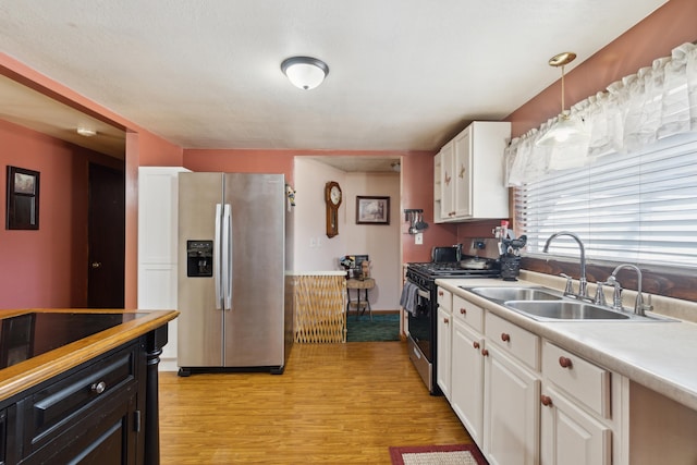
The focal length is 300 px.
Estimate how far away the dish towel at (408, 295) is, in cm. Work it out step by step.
Edges: (411, 282), (407, 312)
Physical size ≈ 26.3 cm
Size in pixels = √((411 − 407)² + (312 − 282)²) = 30 px
Distance from the camera = focal length × physical size / size in pixels = 300 × 26.3 / 30 = 263.0 cm
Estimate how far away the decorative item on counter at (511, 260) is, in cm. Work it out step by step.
Edges: (514, 238), (512, 281)
Physical size ≈ 31.6 cm
Size in pixels = √((514 − 512)² + (281 − 238)²) = 43 px
Distance from the camera = focal length × physical size / size in pixels = 300 × 31.6 / 43 = 220.5 cm
